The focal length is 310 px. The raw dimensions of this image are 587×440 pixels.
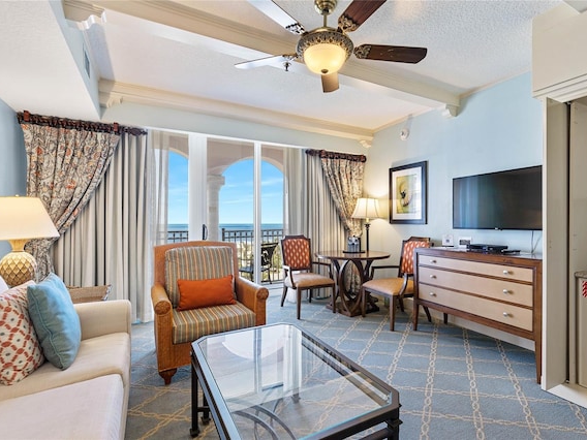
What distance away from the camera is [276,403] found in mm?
1633

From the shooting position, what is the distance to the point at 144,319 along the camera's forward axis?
12.1ft

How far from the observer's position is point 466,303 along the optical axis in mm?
2812

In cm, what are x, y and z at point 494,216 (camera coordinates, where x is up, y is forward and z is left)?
(4, 305, -200)

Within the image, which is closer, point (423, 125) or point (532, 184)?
point (532, 184)

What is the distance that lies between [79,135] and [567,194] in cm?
432

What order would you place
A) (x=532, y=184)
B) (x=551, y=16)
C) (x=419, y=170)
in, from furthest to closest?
(x=419, y=170) > (x=532, y=184) > (x=551, y=16)

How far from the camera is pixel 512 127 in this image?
2.96m

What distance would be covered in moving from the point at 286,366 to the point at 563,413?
1716 mm

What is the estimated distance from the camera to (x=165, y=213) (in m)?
3.87

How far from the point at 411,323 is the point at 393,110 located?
8.70 ft

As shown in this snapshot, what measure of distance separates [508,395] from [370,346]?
113cm

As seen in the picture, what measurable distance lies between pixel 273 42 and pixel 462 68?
1.80m

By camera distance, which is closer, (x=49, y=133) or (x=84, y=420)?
(x=84, y=420)

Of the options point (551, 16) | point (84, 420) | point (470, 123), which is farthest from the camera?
point (470, 123)

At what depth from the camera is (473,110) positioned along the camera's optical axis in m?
3.34

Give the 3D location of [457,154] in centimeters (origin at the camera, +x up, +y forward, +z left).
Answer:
(75, 352, -187)

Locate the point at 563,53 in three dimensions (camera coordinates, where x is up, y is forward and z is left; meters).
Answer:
(1.05, 1.92, -1.71)

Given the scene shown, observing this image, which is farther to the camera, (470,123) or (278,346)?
(470,123)

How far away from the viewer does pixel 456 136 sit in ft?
11.6

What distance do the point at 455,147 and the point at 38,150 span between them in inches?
170

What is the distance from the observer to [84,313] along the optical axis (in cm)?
206

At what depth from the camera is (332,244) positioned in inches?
195
